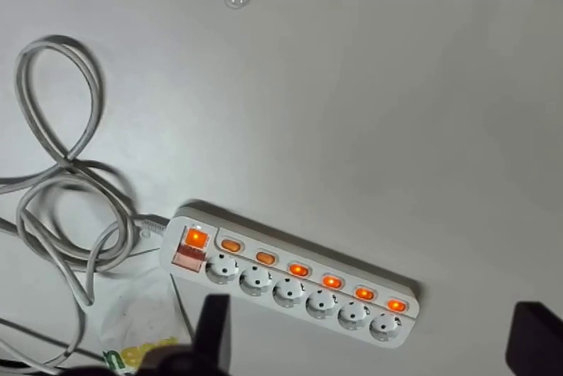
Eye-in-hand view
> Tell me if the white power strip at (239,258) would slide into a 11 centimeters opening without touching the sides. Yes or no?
Yes.
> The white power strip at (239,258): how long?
31.4 centimeters.
